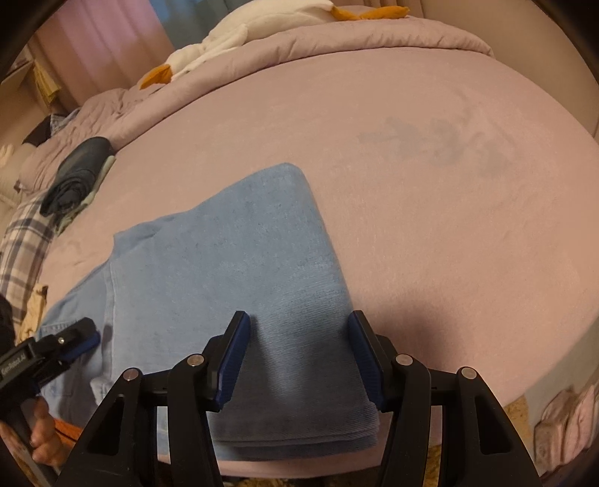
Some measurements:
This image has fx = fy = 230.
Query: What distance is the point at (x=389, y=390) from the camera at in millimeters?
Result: 63 mm
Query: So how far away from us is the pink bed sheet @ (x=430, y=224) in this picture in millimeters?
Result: 136 mm
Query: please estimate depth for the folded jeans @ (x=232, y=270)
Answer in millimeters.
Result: 143 mm
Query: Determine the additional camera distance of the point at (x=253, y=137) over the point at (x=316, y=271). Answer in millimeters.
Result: 116 mm
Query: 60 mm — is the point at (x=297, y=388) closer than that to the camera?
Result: no
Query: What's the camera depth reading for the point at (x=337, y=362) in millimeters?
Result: 107 mm
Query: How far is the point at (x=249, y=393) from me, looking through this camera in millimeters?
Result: 109 mm
